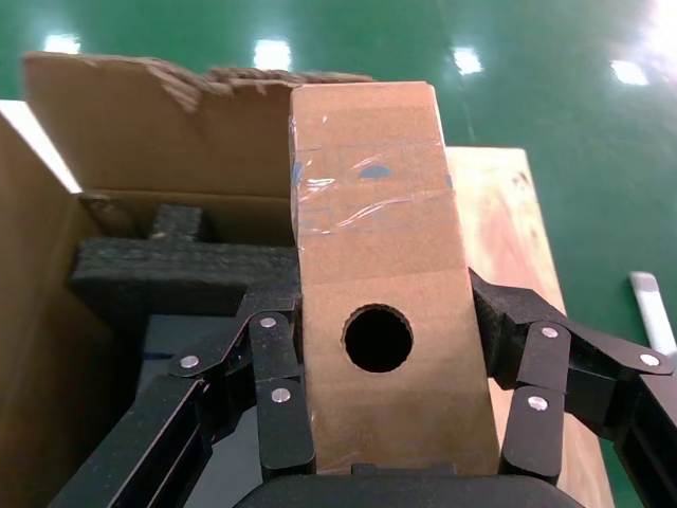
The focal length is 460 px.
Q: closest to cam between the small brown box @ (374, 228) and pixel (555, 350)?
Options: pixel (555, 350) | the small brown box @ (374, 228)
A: pixel (555, 350)
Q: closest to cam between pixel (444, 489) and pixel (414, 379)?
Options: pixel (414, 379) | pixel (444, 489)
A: pixel (444, 489)
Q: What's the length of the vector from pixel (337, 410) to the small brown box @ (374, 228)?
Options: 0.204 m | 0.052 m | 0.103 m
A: 0.052 m
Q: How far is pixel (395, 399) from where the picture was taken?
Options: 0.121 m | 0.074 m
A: 0.121 m
